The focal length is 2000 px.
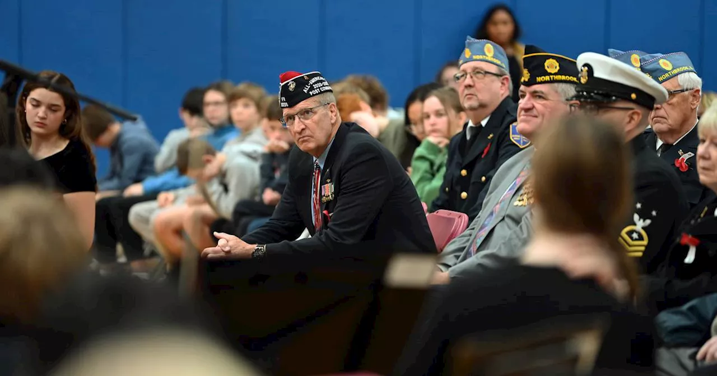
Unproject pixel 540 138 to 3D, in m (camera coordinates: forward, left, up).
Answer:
(4.33, -0.39, 0.11)

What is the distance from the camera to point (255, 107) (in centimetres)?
1605

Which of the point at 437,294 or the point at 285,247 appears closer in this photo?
the point at 437,294

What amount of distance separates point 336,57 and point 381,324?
15188 mm

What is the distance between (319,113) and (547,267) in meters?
4.21

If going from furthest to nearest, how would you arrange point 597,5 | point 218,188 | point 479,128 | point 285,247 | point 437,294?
point 597,5 > point 218,188 > point 479,128 > point 285,247 > point 437,294

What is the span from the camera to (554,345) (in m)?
3.55

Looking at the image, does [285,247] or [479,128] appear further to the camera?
[479,128]

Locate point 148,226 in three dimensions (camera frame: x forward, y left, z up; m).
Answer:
(15.69, 1.65, -0.31)

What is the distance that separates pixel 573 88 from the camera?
25.3 ft

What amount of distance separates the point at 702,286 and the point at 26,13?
15.9 meters

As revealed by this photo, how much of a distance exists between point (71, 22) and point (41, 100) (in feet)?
38.5

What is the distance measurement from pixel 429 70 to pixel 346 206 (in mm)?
12113

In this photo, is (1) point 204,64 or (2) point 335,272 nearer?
(2) point 335,272

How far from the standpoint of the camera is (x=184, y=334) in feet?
6.64

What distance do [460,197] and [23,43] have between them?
12.1m

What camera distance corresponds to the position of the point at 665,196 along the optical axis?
236 inches

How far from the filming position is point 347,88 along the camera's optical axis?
12.2 meters

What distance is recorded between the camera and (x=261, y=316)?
4324mm

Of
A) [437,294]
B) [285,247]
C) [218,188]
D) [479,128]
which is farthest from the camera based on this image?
[218,188]

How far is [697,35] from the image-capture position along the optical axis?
18.7m

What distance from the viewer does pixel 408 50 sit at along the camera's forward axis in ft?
64.6

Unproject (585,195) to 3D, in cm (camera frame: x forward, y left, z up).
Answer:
(406, -46, -2)
